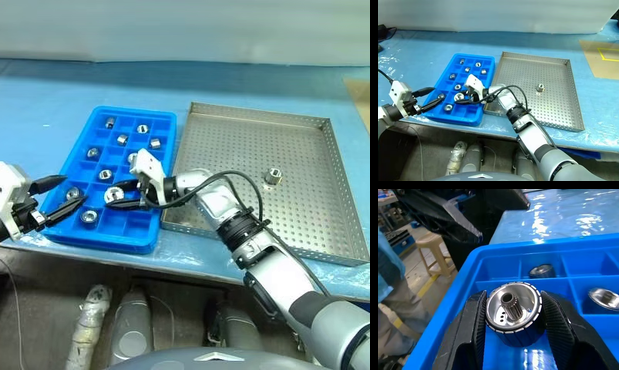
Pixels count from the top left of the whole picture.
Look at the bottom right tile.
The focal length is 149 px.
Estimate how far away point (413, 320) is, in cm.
88.3
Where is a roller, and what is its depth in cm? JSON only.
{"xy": [513, 313], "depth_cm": 8.6}
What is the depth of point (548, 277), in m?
0.182
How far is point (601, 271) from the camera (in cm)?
18.7
